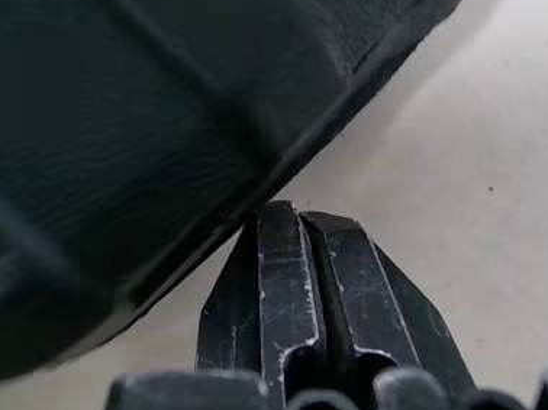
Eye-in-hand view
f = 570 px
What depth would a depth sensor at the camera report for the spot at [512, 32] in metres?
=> 0.11 m.
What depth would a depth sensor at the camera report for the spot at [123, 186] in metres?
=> 0.07 m.
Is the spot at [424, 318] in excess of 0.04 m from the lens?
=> Yep.
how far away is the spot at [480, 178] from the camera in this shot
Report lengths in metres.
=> 0.12 m.
